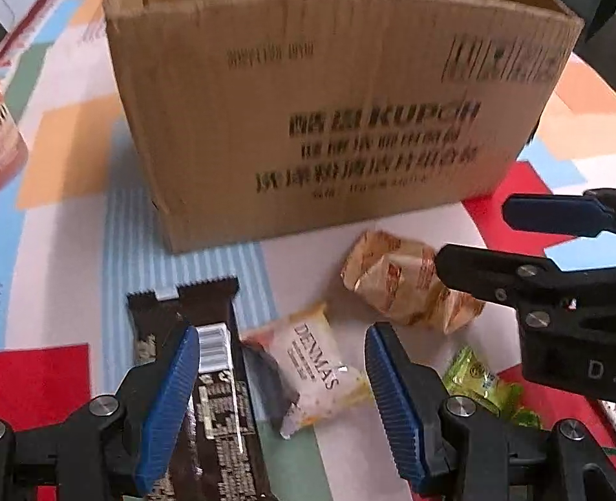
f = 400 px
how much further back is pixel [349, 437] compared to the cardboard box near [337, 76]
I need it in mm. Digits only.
31
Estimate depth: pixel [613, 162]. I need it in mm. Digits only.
328
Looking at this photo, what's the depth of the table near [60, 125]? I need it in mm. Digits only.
295
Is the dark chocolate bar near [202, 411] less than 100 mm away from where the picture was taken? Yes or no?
No
